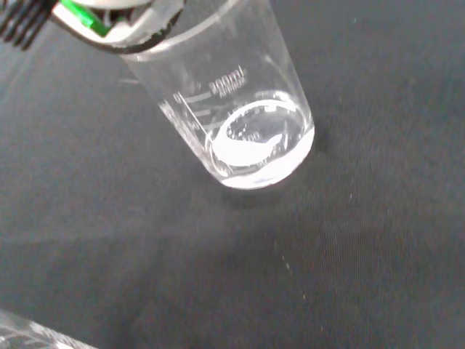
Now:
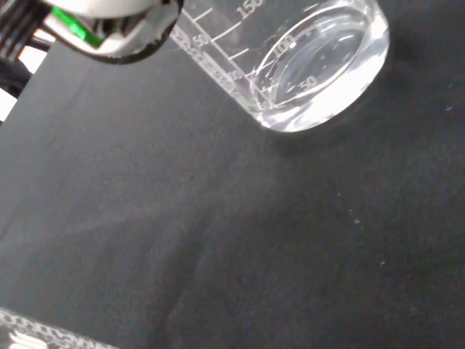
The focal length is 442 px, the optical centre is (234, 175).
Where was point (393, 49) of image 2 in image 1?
[315, 140]
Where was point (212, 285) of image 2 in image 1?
[171, 303]
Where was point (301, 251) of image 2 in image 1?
[246, 283]
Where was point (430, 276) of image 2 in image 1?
[334, 308]
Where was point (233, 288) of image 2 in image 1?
[190, 307]
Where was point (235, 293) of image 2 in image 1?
[192, 311]
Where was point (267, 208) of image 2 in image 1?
[218, 246]
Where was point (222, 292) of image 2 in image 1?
[181, 309]
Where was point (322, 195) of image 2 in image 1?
[262, 243]
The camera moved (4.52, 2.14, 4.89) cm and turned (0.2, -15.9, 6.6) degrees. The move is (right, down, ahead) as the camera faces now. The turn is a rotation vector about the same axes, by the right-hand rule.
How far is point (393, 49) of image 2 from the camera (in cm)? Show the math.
In image 1: (315, 140)
Lens distortion: small
Corrected for the turn = (315, 140) rotated by (-0.2, 15.9, -6.6) degrees = (447, 121)
Shift in y = 121 − 49 = 72 px
Pixels from centre = 121 − 175 = -54 px
Depth = (focal length × move down − pixels from centre × move ahead) / shift = (442 × 2.14 − (-54) × 4.89) / 72 = (945.88 − (-264.06)) / 72 = 1209.94 / 72 = 16.8 cm
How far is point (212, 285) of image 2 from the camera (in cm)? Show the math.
In image 1: (171, 303)
Lens distortion: small
Corrected for the turn = (171, 303) rotated by (-0.2, 15.9, -6.6) degrees = (310, 304)
Shift in x = 310 − 212 = 98 px
Pixels from centre = 310 − 234 = 76 px
Depth = (focal length × move right − pixels from centre × move ahead) / shift = (442 × 4.52 − 76 × 4.89) / 98 = (1997.84 − 371.64) / 98 = 1626.2 / 98 = 16.6 cm
